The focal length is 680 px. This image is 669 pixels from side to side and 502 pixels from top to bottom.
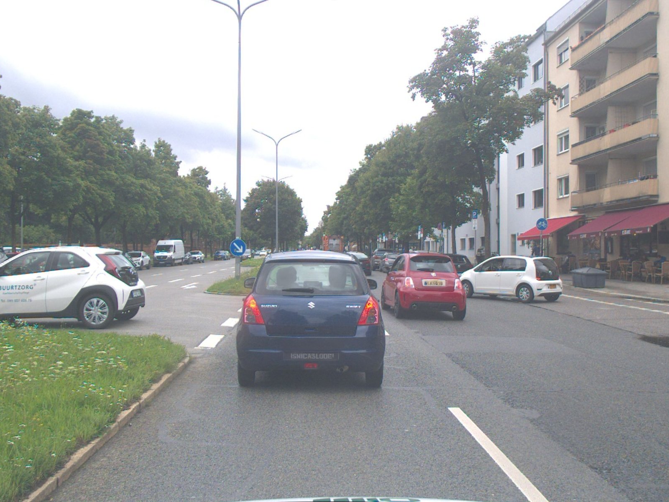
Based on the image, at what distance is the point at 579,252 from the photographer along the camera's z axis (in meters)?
40.9

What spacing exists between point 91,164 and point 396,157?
2459 centimetres

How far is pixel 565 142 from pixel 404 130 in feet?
55.4

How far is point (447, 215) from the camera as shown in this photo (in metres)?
39.4

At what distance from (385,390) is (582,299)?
56.7ft

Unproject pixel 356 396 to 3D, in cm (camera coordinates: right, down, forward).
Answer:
(22, 142, 693)

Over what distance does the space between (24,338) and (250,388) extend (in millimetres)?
3295

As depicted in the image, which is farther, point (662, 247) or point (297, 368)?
point (662, 247)

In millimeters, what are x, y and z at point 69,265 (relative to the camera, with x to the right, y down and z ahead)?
(-4994, 262, 12676)

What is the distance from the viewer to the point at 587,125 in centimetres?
4088

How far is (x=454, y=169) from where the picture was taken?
3351cm

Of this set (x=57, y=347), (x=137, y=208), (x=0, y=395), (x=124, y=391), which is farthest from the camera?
(x=137, y=208)

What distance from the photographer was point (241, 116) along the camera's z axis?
24.4 metres

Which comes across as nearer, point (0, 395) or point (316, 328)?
point (0, 395)

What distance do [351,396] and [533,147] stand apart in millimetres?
44983

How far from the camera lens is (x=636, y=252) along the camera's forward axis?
108 feet

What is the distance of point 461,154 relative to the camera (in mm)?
31251

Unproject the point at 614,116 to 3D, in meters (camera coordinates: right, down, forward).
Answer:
(15.09, -6.94, 36.44)

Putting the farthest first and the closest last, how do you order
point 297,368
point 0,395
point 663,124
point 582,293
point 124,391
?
point 663,124, point 582,293, point 297,368, point 124,391, point 0,395

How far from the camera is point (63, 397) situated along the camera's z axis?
5374mm

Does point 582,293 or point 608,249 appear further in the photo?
point 608,249

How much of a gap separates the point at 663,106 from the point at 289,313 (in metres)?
29.8

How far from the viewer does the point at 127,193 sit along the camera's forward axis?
175 feet
